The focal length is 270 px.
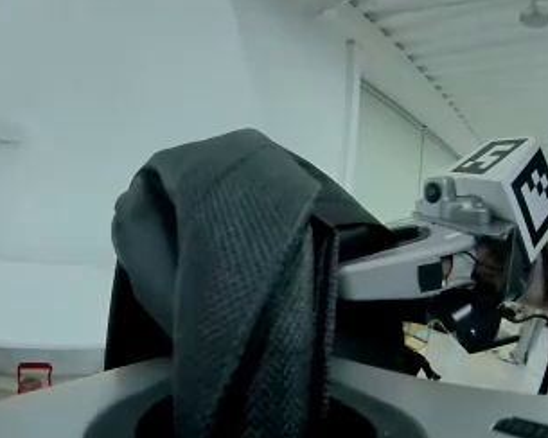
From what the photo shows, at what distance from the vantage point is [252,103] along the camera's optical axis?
143.0 cm

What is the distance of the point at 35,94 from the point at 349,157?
1907 millimetres

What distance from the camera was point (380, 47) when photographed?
1.982 m

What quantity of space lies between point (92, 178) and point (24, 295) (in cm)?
55.8

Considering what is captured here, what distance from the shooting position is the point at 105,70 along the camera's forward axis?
946 millimetres

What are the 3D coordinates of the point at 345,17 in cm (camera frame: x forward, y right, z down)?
(169.0, 54.9, -145.7)

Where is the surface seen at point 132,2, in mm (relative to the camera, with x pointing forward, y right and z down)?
(953, -631, -1017)

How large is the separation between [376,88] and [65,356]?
2957 millimetres

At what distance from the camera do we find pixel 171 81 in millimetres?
1138

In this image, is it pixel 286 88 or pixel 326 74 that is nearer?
pixel 286 88

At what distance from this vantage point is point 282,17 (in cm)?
148.6

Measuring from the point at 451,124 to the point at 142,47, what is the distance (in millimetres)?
3755

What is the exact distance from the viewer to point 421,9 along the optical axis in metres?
1.650

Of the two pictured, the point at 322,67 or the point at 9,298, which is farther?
the point at 322,67

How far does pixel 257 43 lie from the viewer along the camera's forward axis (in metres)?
1.402

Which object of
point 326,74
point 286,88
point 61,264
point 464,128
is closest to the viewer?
point 61,264

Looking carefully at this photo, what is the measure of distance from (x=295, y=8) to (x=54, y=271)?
2045 millimetres

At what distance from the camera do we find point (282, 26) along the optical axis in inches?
58.92

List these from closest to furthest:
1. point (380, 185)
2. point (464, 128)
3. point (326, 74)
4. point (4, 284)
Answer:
point (4, 284), point (326, 74), point (380, 185), point (464, 128)

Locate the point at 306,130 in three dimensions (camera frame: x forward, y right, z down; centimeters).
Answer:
(170.8, 21.4, -57.4)

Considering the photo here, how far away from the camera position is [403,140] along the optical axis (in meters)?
2.792

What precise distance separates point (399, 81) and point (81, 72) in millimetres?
2593

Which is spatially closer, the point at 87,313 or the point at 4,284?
the point at 4,284
